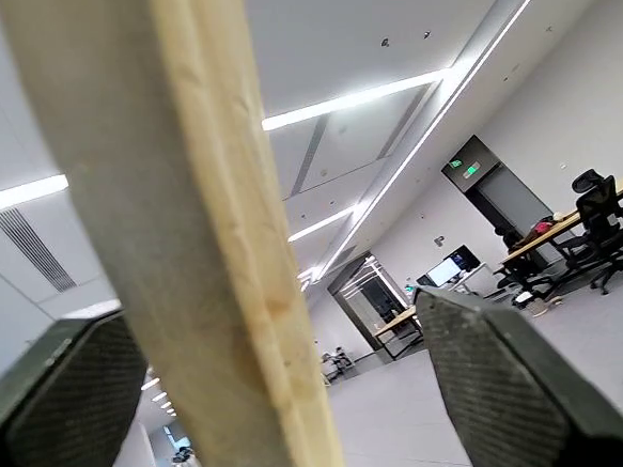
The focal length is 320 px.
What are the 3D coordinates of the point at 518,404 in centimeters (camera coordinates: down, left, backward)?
(3.0, -3.7, -5.7)

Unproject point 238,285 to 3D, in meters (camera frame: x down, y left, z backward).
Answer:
(0.009, 0.013, -0.055)

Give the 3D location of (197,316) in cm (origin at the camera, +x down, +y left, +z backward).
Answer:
(1.5, 2.1, -5.8)

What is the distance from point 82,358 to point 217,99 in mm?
55

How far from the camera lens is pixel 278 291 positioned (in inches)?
2.42

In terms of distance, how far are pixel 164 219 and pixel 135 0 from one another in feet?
0.099

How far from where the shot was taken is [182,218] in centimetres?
5.3

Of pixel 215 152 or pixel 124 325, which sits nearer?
pixel 215 152

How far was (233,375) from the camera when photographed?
0.199ft

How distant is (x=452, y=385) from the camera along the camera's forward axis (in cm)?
7.7

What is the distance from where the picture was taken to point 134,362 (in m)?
0.076

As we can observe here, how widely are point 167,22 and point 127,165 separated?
21 millimetres

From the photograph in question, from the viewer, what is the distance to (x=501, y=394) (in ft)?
0.199

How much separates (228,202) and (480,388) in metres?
0.063

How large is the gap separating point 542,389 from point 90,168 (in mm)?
81

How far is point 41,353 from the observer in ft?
0.187

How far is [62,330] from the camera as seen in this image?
6.2 centimetres

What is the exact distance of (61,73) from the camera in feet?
0.157

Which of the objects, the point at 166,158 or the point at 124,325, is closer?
the point at 166,158

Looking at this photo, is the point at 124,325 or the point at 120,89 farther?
the point at 124,325
